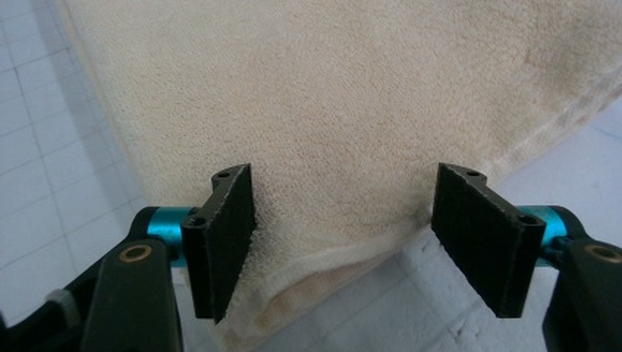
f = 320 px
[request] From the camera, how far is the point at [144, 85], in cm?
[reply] 12.1 cm
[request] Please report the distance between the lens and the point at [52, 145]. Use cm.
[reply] 13.0 cm
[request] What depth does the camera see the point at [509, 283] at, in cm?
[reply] 6.6 cm
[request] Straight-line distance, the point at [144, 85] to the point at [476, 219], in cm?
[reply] 12.1 cm
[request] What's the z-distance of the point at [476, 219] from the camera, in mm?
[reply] 76 mm
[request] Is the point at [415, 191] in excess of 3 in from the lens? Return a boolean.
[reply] true
